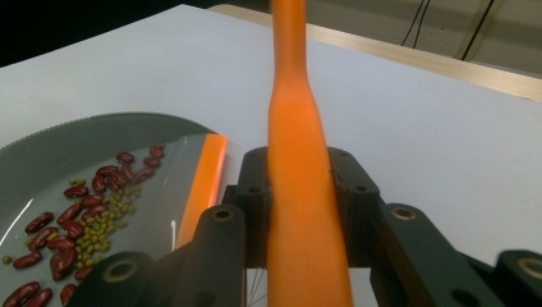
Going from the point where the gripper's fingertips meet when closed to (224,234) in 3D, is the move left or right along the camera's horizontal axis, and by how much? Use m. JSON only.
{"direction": "left", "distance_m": 0.019}

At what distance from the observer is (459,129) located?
0.825 ft

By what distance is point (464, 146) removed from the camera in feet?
0.77

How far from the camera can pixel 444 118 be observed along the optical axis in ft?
0.86

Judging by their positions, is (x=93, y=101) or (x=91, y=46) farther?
(x=91, y=46)

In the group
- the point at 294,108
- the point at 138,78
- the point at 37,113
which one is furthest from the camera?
the point at 138,78

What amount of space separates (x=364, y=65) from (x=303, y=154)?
0.925 feet

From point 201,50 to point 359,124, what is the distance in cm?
24.3

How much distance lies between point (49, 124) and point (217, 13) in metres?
0.33

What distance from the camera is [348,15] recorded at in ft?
4.46

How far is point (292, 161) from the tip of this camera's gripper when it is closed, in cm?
1.7

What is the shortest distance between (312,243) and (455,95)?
0.29 m

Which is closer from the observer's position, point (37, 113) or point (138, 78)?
point (37, 113)

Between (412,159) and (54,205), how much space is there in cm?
26.9

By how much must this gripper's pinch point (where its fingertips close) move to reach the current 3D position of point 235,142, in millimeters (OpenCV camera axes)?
(-39, -16, 132)

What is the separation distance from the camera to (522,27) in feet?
3.48

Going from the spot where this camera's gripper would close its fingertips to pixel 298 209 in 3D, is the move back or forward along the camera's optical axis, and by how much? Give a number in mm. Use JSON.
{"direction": "back", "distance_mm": 28}

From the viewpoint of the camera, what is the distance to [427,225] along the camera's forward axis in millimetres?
65

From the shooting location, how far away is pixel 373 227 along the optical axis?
76 mm

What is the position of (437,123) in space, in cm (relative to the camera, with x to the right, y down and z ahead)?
(15.7, -2.8, 25.9)

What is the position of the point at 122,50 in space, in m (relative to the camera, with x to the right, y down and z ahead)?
(-0.208, -0.143, 0.386)

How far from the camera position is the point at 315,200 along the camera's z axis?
8.6cm

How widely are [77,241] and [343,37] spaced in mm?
433

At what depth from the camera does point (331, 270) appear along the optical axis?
0.236 feet

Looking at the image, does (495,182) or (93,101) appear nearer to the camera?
(495,182)

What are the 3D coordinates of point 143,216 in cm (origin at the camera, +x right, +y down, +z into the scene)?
(-8.6, 4.3, 18.8)

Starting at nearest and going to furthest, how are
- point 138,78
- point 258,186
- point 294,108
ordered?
point 258,186
point 294,108
point 138,78
